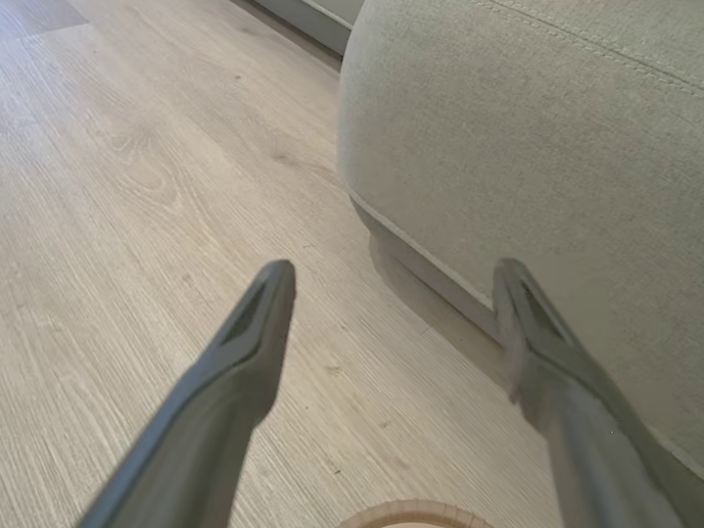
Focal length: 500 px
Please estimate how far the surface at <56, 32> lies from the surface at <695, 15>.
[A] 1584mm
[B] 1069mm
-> B
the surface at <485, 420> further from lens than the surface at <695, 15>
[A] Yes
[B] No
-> A
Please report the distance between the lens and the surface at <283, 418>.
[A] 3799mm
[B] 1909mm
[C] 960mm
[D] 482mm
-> D
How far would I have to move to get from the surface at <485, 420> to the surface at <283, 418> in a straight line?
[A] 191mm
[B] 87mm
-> A
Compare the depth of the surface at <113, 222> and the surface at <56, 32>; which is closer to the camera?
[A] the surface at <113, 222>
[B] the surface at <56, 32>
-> A
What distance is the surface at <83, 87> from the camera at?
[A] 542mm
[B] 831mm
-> B
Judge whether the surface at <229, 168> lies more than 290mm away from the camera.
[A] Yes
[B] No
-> A
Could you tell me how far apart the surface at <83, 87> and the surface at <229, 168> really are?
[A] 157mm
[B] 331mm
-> B
